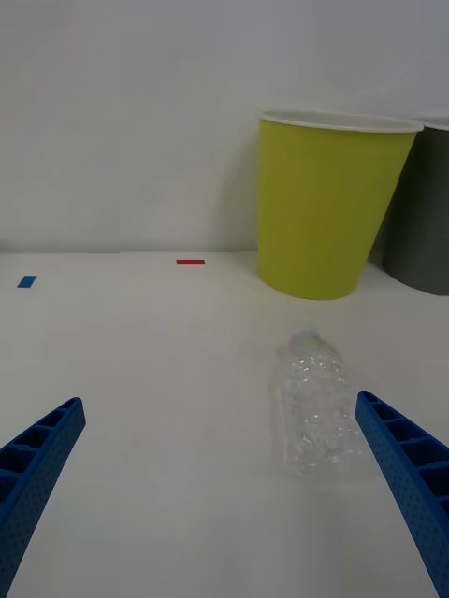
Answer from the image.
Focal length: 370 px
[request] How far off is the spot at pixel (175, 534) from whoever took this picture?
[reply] About 25.1 cm
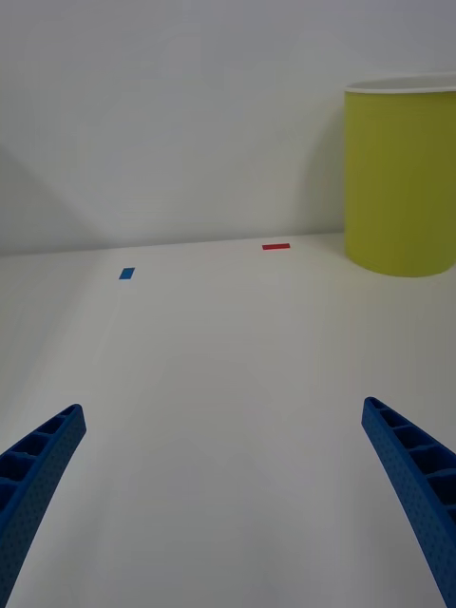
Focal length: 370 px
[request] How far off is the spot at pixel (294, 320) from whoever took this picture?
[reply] About 45.4 cm
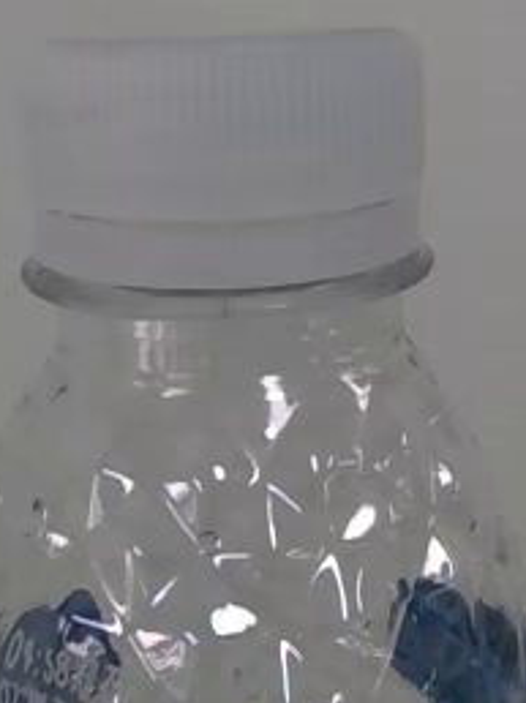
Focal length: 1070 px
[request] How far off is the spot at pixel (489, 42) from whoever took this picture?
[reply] About 22.2 cm
